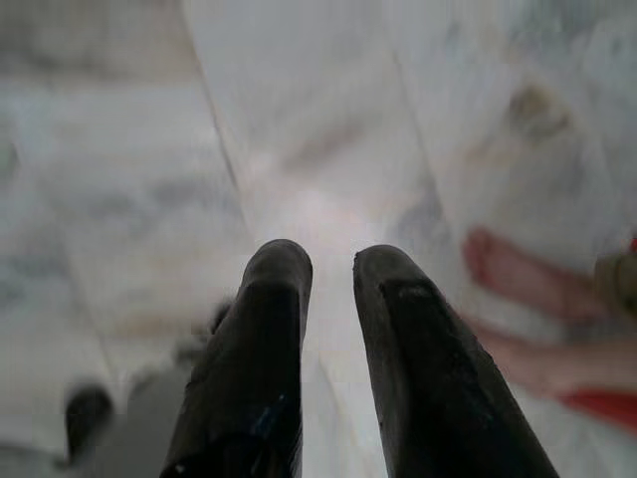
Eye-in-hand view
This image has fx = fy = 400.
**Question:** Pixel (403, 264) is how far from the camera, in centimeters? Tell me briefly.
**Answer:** Seen from the camera, pixel (403, 264) lies at a depth of 8.3 centimetres.

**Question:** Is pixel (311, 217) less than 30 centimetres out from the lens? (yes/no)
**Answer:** no

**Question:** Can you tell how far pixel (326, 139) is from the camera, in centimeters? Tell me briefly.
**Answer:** The distance between the lens and pixel (326, 139) is 66.8 centimetres.

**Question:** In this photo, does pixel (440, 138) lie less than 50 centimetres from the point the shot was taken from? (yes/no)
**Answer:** no

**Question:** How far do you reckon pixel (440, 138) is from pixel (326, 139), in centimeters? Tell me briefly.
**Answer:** From pixel (440, 138) to pixel (326, 139) it is 19.3 centimetres.

